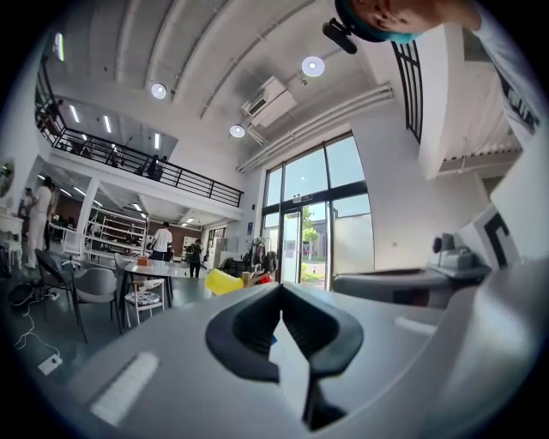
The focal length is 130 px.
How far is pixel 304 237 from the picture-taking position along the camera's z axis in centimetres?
351.4

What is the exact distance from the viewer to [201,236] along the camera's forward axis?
6932 millimetres

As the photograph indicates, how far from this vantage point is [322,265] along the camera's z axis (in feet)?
9.785

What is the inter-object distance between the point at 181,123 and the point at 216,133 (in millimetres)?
1568

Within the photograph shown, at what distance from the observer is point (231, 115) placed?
4.175 m

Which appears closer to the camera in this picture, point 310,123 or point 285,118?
point 310,123

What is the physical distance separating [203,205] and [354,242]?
15.538 feet

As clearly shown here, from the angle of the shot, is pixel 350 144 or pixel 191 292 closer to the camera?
pixel 191 292

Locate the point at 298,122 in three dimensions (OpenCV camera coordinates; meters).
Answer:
(0.745, -3.484, 3.989)

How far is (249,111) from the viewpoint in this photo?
9.834ft

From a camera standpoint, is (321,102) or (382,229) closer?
(382,229)

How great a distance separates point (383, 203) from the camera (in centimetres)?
209.9

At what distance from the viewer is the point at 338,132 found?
3.250 meters

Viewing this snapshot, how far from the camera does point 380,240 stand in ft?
6.657

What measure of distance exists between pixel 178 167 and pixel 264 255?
430.5 cm

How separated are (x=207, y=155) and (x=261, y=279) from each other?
5.145m

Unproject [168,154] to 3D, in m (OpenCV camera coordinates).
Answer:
(-4.729, -2.772, 4.251)

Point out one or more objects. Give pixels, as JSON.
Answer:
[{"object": "yellow cup", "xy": [222, 280]}]
